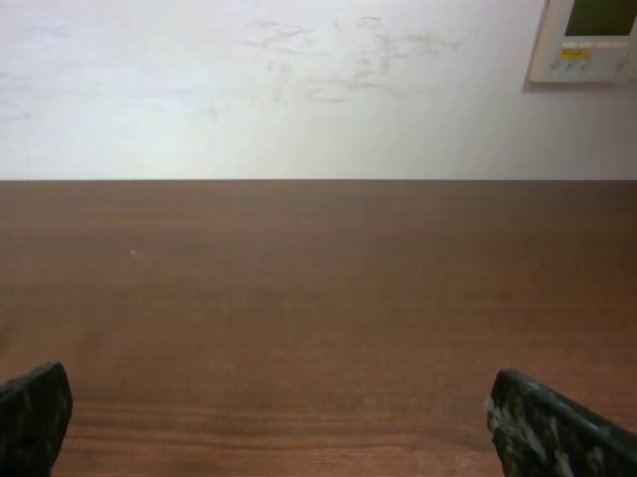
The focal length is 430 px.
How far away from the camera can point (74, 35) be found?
0.501 meters

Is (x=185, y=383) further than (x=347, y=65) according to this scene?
No

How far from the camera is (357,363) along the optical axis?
329 millimetres

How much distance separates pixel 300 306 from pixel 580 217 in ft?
1.283

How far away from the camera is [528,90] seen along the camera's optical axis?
0.586m

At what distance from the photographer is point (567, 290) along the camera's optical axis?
423 millimetres

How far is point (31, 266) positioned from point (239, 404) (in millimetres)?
280

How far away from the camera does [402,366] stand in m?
0.329

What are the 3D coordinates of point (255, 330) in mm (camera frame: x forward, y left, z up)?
(353, 53, -76)

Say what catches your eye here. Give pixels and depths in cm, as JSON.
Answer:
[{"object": "wall panel", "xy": [619, 37], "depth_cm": 55.1}]

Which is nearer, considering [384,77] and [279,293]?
[279,293]

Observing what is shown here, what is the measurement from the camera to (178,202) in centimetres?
55.0

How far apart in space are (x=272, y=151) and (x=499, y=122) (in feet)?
1.024

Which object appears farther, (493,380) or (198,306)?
(198,306)

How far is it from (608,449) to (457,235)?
17.83 inches

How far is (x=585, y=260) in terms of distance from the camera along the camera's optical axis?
1.547 feet

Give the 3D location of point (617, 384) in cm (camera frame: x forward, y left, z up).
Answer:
(32.7, -21.4, -10.6)

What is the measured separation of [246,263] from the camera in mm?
436
